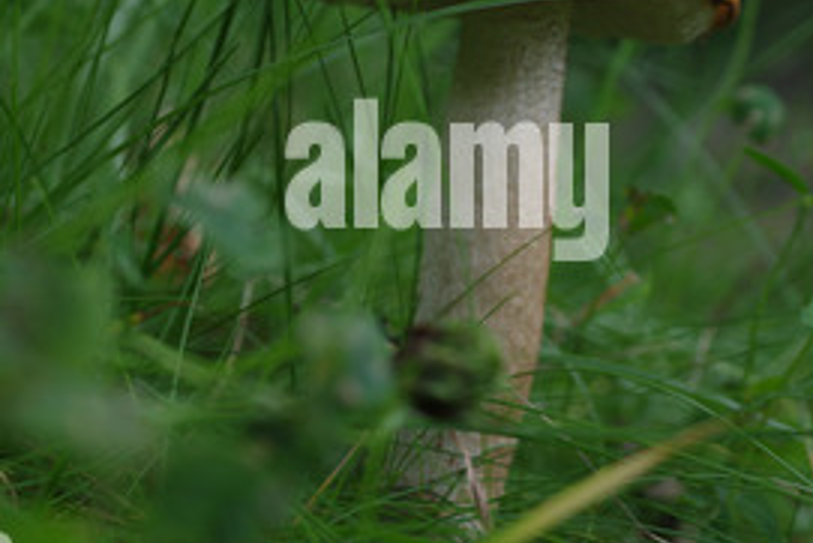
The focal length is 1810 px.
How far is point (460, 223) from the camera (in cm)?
40.0
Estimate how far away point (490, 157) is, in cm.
39.9
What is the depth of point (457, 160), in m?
0.401
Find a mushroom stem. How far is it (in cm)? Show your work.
Position in the image: (490, 235)
Edges: (478, 517), (520, 7)
Size in pixels = √((520 − 478)² + (517 − 7)²) = 512 px
Real size ≈ 11.3 cm
Distance = focal length × real size ÷ size in pixels = 1810 × 11.3 ÷ 512 = 39.9 cm
